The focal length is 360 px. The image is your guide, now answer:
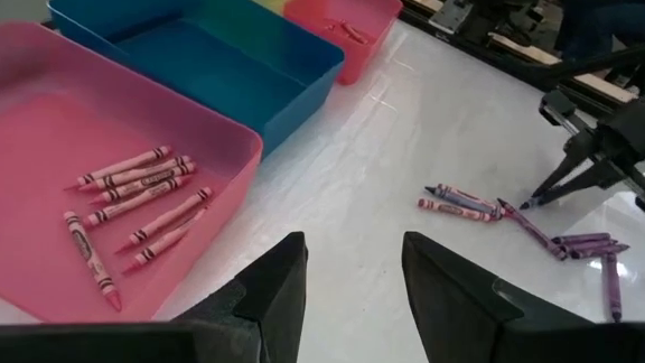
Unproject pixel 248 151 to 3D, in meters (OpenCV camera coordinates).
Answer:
(-0.065, -0.026, 0.315)

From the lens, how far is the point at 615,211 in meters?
0.47

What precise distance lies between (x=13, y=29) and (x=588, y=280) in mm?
609

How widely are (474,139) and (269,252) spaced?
0.47 meters

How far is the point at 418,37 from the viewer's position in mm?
662

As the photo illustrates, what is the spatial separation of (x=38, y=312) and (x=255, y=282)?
9.63 inches

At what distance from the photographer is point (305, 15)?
53.0 centimetres

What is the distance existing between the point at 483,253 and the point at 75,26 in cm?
45.5

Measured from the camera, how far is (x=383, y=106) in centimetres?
49.3

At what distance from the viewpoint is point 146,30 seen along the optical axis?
461mm

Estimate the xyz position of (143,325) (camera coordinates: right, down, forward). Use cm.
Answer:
(-1.8, 1.5, 3.6)

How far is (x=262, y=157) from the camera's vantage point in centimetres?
36.8

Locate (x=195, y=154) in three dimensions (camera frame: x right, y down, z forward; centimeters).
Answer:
(-12.0, -2.6, 34.2)

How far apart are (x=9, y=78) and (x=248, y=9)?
26.0cm

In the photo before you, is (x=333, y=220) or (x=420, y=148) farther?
(x=420, y=148)

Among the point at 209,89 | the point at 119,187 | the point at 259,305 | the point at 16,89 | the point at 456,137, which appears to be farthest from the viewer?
the point at 456,137

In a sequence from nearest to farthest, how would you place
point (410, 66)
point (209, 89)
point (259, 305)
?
point (259, 305) → point (209, 89) → point (410, 66)

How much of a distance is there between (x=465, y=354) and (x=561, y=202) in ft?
1.55

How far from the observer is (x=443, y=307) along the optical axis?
3.03 inches

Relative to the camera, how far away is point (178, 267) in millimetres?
250

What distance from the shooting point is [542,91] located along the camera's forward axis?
0.65m

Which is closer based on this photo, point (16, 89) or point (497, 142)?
point (16, 89)

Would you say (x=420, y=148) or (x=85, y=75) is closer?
(x=85, y=75)
